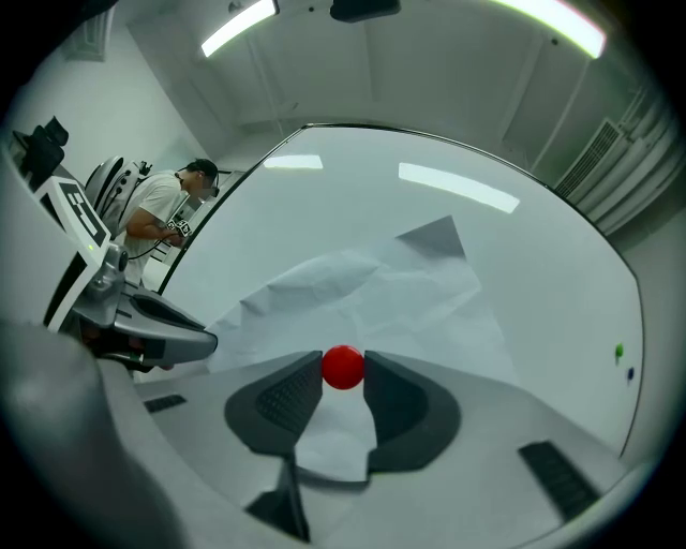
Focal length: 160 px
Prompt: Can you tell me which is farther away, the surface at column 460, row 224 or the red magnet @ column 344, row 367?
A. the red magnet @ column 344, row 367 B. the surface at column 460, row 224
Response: B

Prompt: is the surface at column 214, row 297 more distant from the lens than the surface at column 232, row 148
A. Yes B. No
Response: B

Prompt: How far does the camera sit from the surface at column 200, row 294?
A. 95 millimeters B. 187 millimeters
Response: B

